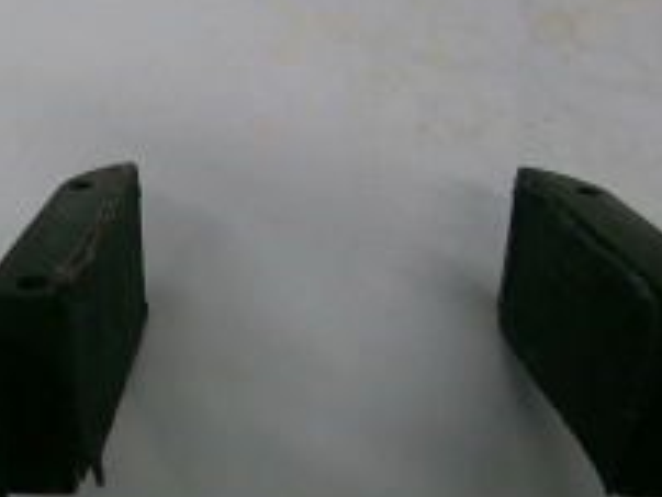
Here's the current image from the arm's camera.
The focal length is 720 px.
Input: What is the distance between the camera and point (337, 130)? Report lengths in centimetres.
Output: That's 12.8 cm.
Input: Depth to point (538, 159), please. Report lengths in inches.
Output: 5.1 in from the camera.
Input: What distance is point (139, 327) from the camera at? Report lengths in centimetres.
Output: That's 10.5 cm.
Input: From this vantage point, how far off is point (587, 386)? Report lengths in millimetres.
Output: The depth is 82 mm.
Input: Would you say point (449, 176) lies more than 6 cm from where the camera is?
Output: yes
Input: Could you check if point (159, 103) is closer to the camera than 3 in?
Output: no
